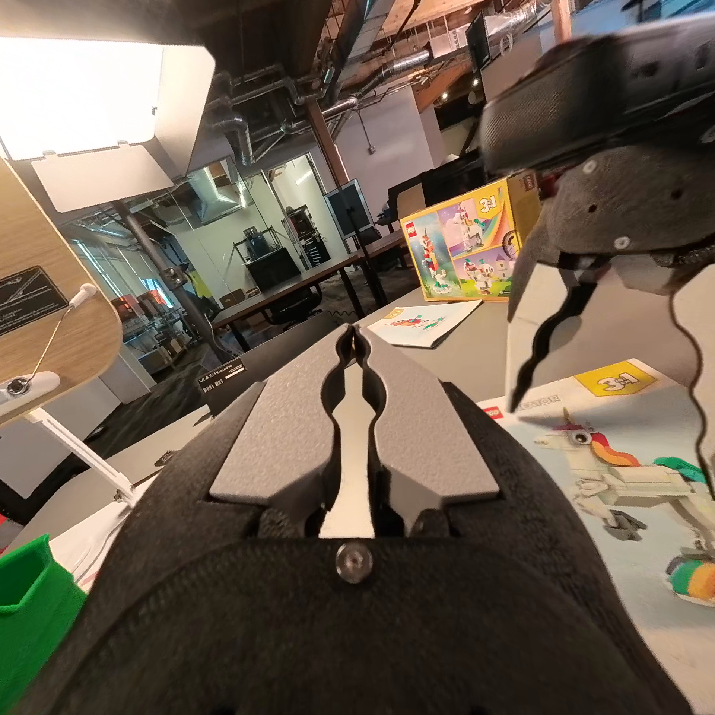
Operator: Work out how far the wooden panel located at (x=46, y=330) is from the yellow set box located at (x=464, y=251). [cm] No need to be exact.
Robot: ~44 centimeters
Operator: need distance the booklet located at (x=619, y=464) to the point at (x=104, y=208)
[cm] No need to be exact.
Robot: About 601 centimeters.
Operator: Next: the yellow set box located at (x=464, y=251) or the wooden panel located at (x=46, y=330), which is closer to the camera?
Robot: Closer: the wooden panel
Operator: Does the booklet located at (x=619, y=464) lie beyond 7 centimeters of the camera? Write 1 for yes and 0 for no.
Robot: 1
Operator: Guess how far the point at (x=56, y=365) is from the lens. [cm] No need to be exact.
Robot: Estimated at 25 centimeters.
Operator: How far off is the point at (x=311, y=367) from whoever took this picture in cm? No need to be exact.
Robot: That's 10 centimeters.
